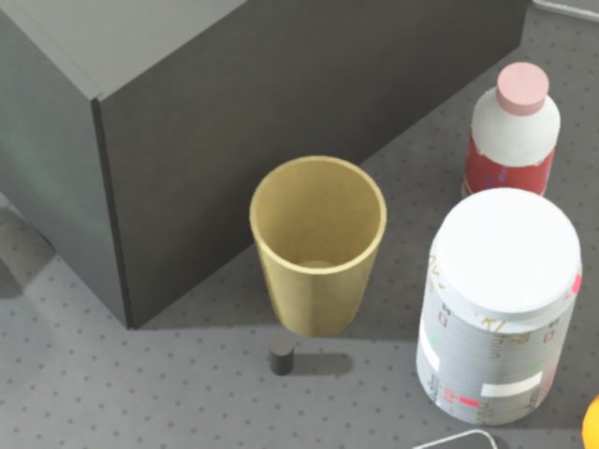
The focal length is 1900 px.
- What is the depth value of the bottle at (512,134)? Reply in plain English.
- It's roughly 113.8 centimetres from the lens.
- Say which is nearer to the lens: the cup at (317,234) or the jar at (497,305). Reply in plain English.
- That's the jar.
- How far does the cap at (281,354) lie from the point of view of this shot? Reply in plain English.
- Close to 114.3 centimetres.
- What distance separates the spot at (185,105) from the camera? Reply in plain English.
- Its depth is about 102.4 centimetres.
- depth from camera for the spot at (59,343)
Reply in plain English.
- Roughly 117.8 centimetres.
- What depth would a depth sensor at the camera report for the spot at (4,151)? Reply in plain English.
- About 116.1 centimetres.
